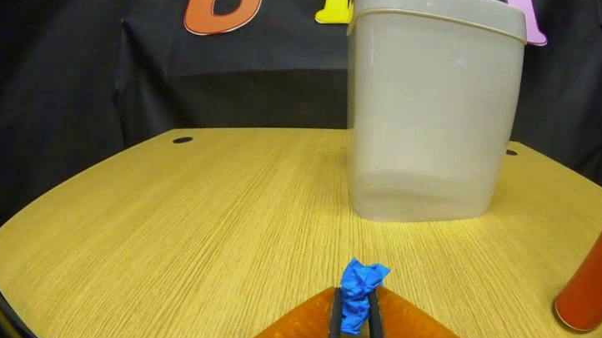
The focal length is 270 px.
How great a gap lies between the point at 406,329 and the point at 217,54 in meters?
0.812

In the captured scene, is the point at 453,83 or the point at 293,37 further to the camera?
the point at 293,37

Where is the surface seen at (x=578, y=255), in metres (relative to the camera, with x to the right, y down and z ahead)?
(0.315, 0.114, 0.164)

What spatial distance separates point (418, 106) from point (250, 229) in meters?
0.221

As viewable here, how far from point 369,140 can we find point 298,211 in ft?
0.423

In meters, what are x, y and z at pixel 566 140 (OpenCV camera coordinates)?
(0.804, -0.121, 0.510)

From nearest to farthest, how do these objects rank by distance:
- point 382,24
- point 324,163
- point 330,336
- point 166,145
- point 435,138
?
point 330,336 < point 382,24 < point 435,138 < point 324,163 < point 166,145

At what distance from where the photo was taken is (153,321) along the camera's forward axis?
151mm

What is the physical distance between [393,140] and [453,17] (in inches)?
5.89

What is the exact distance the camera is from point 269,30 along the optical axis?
0.652 meters

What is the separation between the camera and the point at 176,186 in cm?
37.9

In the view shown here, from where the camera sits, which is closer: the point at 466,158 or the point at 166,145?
the point at 466,158

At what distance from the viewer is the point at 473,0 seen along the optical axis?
0.159 metres

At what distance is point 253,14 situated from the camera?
64.8cm

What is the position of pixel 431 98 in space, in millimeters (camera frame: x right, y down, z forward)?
(117, -76, 216)

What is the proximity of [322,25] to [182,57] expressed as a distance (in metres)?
0.435

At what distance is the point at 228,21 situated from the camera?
0.663 m

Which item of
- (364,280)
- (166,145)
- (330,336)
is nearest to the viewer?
(330,336)

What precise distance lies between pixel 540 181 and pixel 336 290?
484mm

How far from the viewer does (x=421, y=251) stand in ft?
0.754

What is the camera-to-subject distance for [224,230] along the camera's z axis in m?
0.275

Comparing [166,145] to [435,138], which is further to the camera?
[166,145]

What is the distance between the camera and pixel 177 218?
0.295 m
